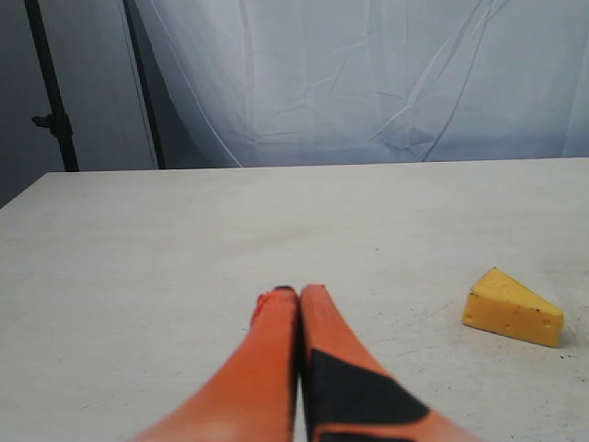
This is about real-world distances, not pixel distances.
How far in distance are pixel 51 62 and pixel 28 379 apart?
533 millimetres

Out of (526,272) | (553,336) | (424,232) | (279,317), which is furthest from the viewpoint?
(424,232)

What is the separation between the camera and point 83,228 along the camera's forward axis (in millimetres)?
536

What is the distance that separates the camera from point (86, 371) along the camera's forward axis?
0.349m

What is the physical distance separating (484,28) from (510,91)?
103mm

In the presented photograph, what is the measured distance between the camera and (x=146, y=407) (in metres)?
0.319

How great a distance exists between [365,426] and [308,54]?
64.7 centimetres

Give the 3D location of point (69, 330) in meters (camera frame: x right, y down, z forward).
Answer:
(-0.191, 0.111, 0.390)

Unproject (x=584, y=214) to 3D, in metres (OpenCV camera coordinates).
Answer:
(0.335, 0.016, 0.525)

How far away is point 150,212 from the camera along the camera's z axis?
0.566 meters

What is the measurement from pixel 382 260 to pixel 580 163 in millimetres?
383

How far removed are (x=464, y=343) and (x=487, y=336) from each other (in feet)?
0.069

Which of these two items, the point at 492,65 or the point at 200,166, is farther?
the point at 200,166

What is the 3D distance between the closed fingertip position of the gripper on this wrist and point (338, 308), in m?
0.291

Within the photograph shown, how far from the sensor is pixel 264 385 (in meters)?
0.073

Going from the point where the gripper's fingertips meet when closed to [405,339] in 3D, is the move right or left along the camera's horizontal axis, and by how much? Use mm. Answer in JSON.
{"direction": "right", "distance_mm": 89}

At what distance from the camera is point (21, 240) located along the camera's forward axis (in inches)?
20.45

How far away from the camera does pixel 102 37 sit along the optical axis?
765 mm

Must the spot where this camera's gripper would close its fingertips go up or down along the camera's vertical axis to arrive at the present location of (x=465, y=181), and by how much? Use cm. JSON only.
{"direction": "up", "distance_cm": 5.6}

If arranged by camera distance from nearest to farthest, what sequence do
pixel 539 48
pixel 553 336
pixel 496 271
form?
pixel 553 336
pixel 496 271
pixel 539 48

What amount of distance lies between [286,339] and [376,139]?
0.651m

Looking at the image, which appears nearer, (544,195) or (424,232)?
(424,232)

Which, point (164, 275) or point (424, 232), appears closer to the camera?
point (164, 275)

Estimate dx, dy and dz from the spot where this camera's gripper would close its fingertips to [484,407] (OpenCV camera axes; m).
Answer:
(0.128, 0.108, 0.191)

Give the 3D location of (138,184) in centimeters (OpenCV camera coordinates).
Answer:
(-21.7, -2.2, 63.8)

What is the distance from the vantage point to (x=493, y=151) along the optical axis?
2.359 ft

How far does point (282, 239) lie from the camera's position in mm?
498
